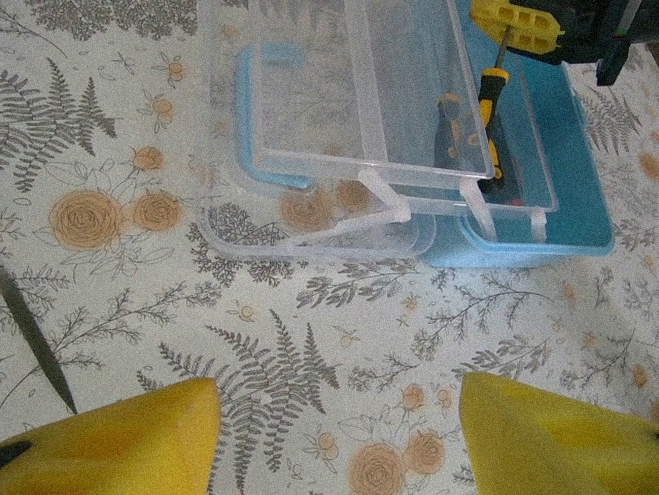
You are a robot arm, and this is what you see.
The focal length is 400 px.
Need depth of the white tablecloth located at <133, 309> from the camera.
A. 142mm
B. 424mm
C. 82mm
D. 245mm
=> D
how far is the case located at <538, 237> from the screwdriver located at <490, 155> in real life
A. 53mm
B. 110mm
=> B
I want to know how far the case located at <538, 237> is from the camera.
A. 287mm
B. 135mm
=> A
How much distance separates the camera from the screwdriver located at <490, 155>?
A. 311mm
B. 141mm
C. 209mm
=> C
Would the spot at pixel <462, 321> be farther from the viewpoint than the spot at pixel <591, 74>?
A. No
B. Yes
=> A
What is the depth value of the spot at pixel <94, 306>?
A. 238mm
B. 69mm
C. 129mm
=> A
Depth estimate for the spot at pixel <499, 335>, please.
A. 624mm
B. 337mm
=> B
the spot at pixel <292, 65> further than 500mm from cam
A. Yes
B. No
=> B
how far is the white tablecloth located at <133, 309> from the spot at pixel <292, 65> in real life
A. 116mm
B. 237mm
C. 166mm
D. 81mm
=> B
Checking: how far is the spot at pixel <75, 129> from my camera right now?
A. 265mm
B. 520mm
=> A
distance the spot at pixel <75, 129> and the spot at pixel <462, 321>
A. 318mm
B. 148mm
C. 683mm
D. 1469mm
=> A
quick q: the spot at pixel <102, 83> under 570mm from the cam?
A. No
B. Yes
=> B
